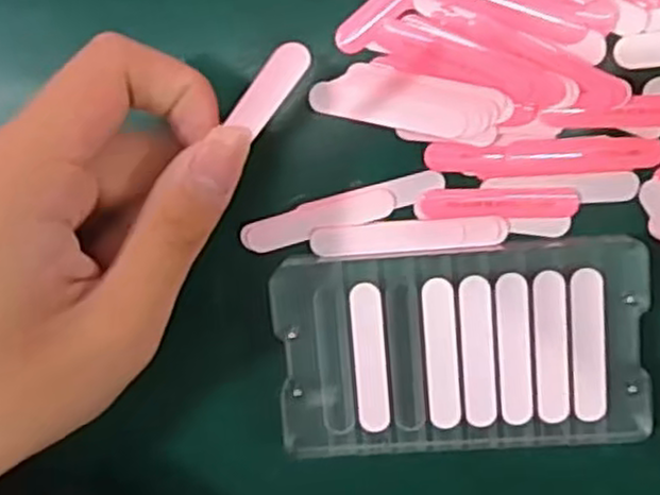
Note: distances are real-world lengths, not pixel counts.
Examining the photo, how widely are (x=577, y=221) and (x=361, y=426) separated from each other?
0.100 m

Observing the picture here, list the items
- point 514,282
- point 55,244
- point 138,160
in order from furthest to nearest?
point 514,282
point 138,160
point 55,244

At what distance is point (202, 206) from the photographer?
21.4cm

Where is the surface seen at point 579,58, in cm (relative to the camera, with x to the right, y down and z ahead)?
(7.8, -5.9, 24.1)

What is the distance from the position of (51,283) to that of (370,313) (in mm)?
104

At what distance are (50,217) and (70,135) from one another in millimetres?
21

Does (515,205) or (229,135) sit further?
(515,205)

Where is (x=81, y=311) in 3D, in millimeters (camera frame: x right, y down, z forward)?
(-65, 17, 202)

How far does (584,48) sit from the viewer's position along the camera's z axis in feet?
0.791

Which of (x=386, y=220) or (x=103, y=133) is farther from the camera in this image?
(x=386, y=220)

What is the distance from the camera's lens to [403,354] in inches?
10.12

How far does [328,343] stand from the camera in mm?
259

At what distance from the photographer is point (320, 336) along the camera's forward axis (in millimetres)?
258

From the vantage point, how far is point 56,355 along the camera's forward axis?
0.201 metres

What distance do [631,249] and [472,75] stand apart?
0.075 meters

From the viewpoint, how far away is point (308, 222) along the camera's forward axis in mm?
261

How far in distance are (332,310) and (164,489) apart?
0.103 meters

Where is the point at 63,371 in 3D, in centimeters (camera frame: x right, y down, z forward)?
(-7.0, 3.3, 20.3)

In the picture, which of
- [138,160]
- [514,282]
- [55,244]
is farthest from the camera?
[514,282]

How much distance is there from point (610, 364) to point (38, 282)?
6.98 inches

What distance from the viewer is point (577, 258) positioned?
0.247 metres

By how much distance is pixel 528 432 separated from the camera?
0.847ft

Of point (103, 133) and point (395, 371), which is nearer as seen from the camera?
point (103, 133)
